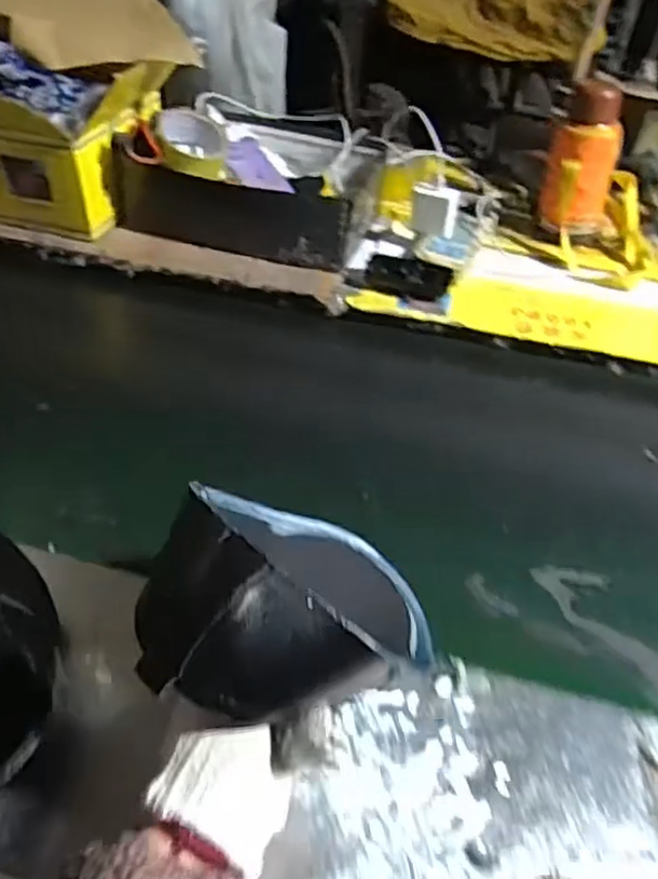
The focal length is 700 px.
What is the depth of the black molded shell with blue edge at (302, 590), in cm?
47.1
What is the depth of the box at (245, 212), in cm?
99.0
